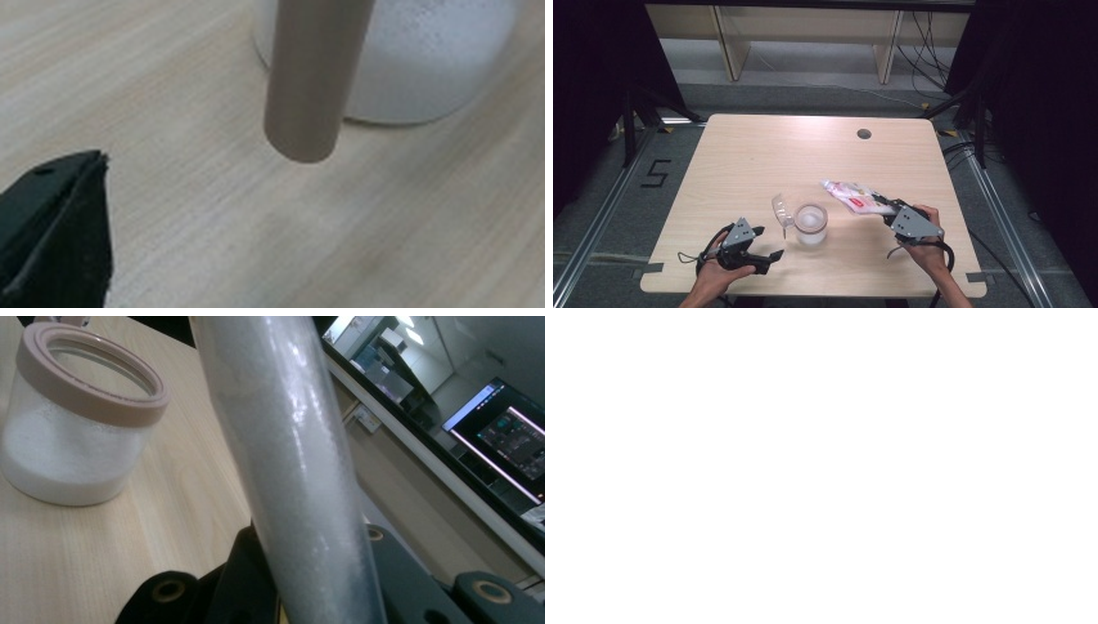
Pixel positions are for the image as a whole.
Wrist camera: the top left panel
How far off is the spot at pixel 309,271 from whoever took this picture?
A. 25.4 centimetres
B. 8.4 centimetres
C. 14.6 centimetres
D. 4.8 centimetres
C. 14.6 centimetres
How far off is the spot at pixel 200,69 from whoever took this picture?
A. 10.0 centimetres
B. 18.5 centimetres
B. 18.5 centimetres
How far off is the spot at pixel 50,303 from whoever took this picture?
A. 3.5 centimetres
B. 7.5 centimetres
B. 7.5 centimetres
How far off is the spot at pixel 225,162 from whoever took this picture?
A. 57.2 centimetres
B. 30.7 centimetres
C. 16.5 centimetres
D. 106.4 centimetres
C. 16.5 centimetres
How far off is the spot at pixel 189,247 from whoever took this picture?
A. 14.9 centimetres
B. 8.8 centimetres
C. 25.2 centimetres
A. 14.9 centimetres
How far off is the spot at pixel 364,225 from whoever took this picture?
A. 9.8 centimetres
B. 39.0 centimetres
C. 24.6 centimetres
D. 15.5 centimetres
D. 15.5 centimetres
